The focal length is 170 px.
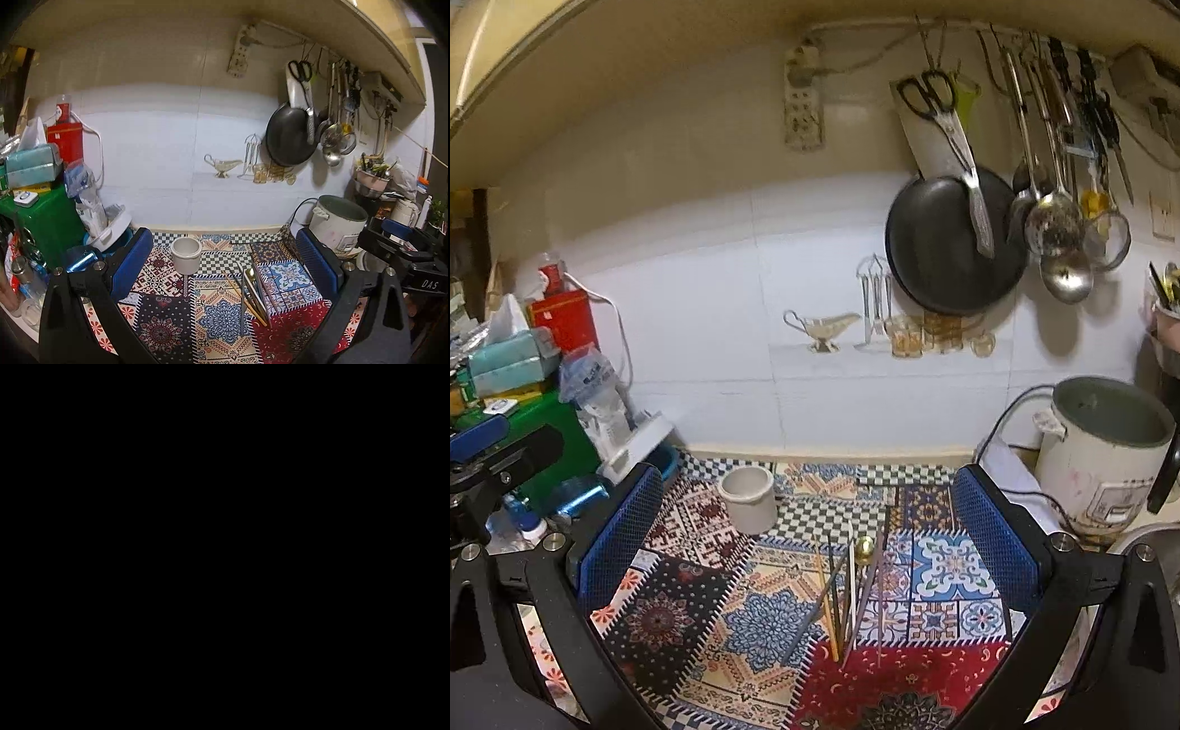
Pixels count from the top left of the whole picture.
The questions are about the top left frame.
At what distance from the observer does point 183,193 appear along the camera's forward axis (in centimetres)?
58.8

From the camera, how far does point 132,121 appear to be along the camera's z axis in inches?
18.30

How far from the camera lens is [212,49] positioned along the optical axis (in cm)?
42.6

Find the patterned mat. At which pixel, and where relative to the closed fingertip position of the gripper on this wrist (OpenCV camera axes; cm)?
[168,322], offset (-13.7, 31.7, 17.0)

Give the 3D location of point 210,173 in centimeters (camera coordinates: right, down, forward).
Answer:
(-4.4, -2.6, 58.1)

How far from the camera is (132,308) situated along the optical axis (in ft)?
1.00

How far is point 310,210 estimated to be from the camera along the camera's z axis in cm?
73.6

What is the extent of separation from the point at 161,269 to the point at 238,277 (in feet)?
0.81

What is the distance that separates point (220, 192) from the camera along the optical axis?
0.61 meters

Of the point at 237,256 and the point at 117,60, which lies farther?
the point at 237,256

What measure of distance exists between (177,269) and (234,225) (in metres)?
0.30

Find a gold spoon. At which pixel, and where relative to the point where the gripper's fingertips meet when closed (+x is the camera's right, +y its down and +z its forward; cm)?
(251, 273), offset (9.0, 26.5, 36.5)

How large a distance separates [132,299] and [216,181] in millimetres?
472

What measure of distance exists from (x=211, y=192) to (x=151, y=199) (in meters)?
0.22

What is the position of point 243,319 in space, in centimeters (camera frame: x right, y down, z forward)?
(5.0, 35.7, 33.0)

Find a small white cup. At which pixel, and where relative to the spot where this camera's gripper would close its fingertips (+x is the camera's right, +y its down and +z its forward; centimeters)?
(186, 256), offset (-10.3, 17.4, 30.9)

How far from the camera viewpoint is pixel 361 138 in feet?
2.18

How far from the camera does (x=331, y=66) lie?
17.25 inches

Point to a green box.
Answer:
[42,212]

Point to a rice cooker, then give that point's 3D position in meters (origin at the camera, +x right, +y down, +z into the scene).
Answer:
(338, 221), at (0.418, 0.150, 0.517)

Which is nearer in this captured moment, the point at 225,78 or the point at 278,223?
the point at 225,78

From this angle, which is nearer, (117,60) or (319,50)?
(117,60)
